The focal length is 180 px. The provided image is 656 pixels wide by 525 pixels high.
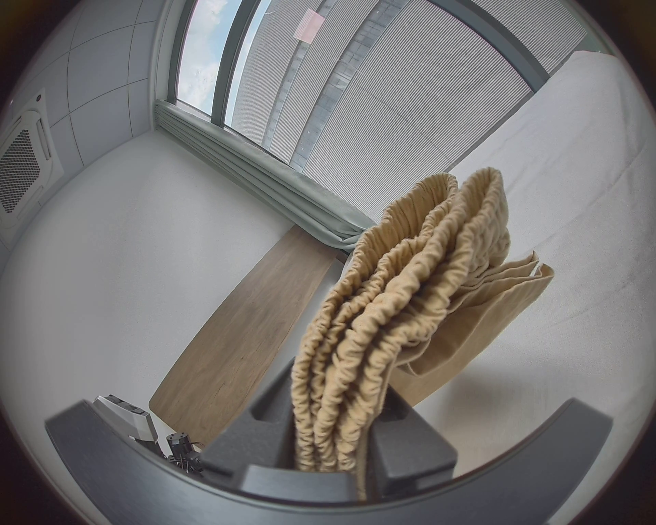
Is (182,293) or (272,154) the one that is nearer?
(182,293)

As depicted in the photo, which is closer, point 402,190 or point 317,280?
point 402,190

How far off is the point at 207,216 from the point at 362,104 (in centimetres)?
117.9

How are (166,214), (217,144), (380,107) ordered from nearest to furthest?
(380,107) < (166,214) < (217,144)

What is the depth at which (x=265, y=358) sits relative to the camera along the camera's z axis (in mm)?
804

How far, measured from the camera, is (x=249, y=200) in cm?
125.0

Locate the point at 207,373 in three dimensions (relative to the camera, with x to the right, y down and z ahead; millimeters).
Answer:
(-568, 521, 659)

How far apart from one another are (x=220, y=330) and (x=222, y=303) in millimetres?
147

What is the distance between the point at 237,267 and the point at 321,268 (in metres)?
0.54

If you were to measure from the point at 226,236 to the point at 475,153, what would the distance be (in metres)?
1.42

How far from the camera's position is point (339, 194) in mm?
1176

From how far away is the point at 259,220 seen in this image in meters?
1.21

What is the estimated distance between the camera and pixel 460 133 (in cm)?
62.1

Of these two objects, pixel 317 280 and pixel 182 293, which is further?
pixel 317 280

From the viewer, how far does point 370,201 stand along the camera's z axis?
1.12 meters

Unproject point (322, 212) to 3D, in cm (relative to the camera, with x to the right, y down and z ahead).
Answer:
(-2.9, -34.3, 115.6)

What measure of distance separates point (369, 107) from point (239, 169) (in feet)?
3.15

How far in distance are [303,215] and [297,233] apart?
158 millimetres

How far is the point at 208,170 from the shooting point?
1.22m

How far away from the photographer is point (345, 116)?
812mm

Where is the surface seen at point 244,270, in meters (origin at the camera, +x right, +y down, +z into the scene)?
(-0.496, 0.040, 1.007)

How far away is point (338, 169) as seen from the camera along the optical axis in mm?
1056

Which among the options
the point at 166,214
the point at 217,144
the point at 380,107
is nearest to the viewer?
the point at 380,107
